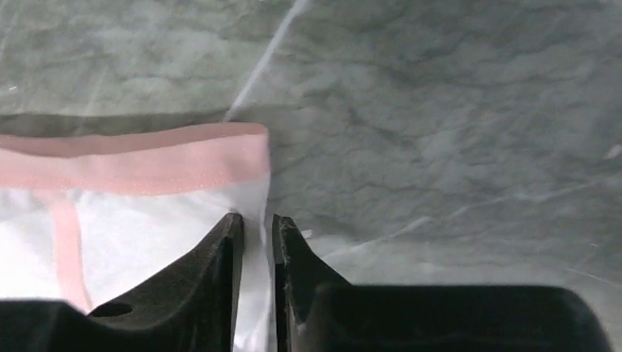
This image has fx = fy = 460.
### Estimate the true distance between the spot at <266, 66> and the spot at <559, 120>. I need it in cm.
10.7 cm

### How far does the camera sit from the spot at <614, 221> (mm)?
188 mm

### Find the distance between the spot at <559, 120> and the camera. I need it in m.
0.171 m

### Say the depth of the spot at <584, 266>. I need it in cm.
19.3 cm

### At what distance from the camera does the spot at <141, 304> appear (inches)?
3.0 in

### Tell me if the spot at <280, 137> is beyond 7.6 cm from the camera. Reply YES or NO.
YES

